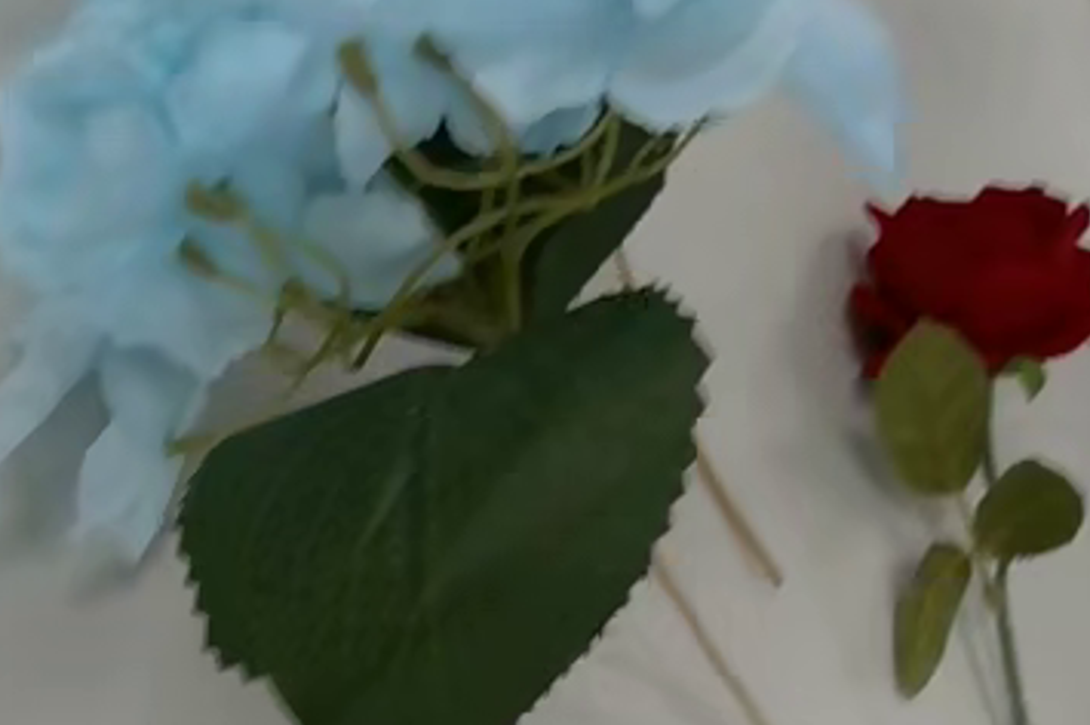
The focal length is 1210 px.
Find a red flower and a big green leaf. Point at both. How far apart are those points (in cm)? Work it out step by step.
Red flower: at (1011, 274), depth ≈ 38.0 cm
Big green leaf: at (412, 572), depth ≈ 17.8 cm
Difference in the image plane ≈ 18.8 cm
Depth difference = 38.0 - 17.8 = 20.2 cm
Straight-line distance = √(difference in the image plane² + depth difference²) = √(18.8² + 20.2²) = 27.6 cm
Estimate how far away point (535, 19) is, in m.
0.20
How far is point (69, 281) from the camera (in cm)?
20.1
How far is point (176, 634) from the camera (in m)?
0.25
